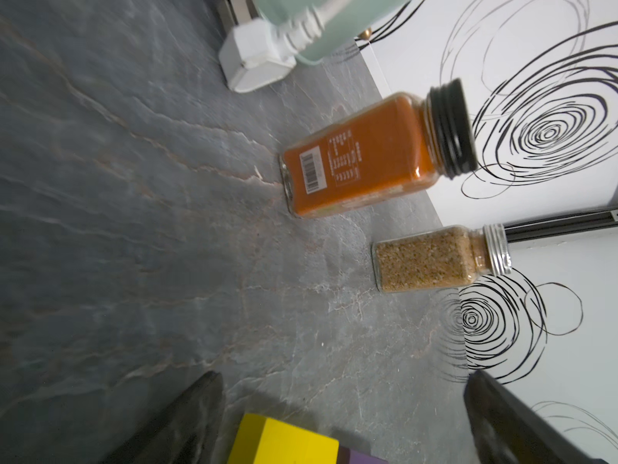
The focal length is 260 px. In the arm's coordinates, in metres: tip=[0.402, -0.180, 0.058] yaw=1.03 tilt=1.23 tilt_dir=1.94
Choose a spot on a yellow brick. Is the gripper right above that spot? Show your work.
Yellow brick: pixel (269, 442)
Where the gripper would land: (248, 374)
Error right in the picture ≈ 0.002 m
Error up in the picture ≈ -0.022 m
Picture right, in the arm's axes = (cos(yaw), sin(yaw)) = (cos(1.03), sin(1.03)) = (0.515, 0.857)
Picture up, in the arm's axes = (-sin(yaw), cos(yaw)) = (-0.857, 0.515)
Move = error right * picture right + error up * picture up = 0.002 * (0.515, 0.857) + (-0.022) * (-0.857, 0.515) = (0.020, -0.010) m
New position = tip + move = (0.402, -0.180) + (0.020, -0.010) = (0.422, -0.190) m
Distance to move = sqrt(0.020^2 + (-0.010)^2) = 0.022 m
Lined up (within 0.02 m)? 0.022 >= 0.02, so no
